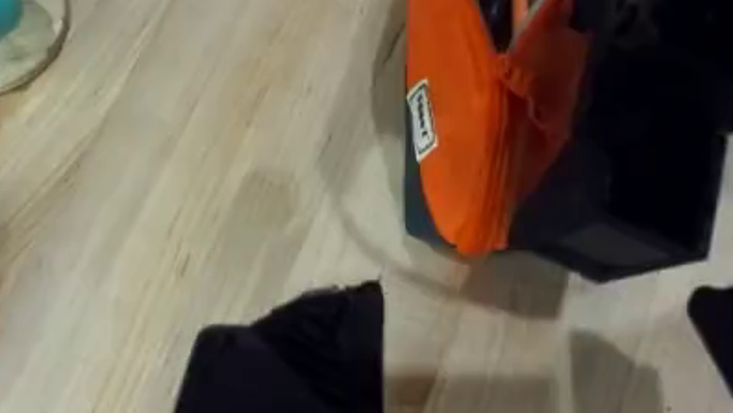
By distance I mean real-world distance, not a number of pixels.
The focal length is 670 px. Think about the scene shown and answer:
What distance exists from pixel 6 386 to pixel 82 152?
0.132 metres

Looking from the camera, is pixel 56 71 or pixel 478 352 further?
pixel 56 71

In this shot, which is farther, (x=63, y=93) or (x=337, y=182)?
(x=63, y=93)

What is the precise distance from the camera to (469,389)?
1.096 ft

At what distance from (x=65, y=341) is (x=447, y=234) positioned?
0.674 ft

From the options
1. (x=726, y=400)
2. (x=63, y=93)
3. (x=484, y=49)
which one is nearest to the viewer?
(x=484, y=49)

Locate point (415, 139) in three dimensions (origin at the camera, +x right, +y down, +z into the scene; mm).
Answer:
(25, -34, 344)

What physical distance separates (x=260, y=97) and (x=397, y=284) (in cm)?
13.6

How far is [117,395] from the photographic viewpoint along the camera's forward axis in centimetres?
34.2

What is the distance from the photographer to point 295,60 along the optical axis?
1.320 feet

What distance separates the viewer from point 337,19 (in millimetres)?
410

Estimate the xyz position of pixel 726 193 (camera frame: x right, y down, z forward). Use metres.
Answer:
(0.196, -0.007, 0.363)

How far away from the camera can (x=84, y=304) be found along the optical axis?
359 millimetres

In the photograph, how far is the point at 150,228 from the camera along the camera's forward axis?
371 mm

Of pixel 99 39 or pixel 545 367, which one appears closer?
pixel 545 367

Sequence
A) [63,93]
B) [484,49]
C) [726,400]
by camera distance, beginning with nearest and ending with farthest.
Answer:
1. [484,49]
2. [726,400]
3. [63,93]

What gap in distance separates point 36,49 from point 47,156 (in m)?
0.065

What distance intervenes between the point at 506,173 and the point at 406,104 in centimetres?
11.3

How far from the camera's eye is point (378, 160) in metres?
0.378

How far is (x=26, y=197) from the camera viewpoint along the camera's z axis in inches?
15.00

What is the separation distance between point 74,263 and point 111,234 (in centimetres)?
2.5

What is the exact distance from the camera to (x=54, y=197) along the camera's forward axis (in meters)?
0.380

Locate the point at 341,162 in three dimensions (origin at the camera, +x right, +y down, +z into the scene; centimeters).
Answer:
(-1.4, -2.5, 37.9)
